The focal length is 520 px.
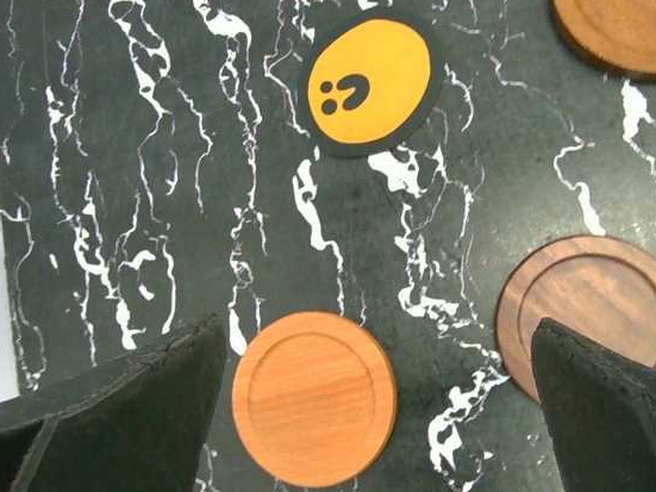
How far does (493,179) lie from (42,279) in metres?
0.28

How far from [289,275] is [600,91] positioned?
0.628ft

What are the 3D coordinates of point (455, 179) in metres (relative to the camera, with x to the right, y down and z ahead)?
(0.068, -0.035, 0.270)

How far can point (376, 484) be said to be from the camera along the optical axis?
0.26 metres

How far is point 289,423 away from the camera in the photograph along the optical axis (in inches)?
10.62

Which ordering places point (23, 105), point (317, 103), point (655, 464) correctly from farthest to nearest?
point (23, 105), point (317, 103), point (655, 464)

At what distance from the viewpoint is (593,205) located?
0.25 metres

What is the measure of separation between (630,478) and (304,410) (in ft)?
0.66

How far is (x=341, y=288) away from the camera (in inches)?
11.01

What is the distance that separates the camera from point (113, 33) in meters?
0.35

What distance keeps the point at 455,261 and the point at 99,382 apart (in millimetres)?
198

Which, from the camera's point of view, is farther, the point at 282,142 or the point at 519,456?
the point at 282,142

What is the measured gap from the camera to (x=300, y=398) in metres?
0.27

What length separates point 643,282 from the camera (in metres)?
0.23

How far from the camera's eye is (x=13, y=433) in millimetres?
70

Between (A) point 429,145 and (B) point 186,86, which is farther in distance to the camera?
(B) point 186,86

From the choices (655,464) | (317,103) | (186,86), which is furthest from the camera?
(186,86)

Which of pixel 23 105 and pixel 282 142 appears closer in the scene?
pixel 282 142

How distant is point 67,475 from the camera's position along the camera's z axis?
80 millimetres

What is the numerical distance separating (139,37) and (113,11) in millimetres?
30

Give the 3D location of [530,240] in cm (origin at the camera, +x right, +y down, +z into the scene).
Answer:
(10.4, -0.3, 25.3)

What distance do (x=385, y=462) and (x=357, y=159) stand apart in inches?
6.40

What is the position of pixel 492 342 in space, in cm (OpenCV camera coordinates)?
(8.3, 4.9, 25.1)
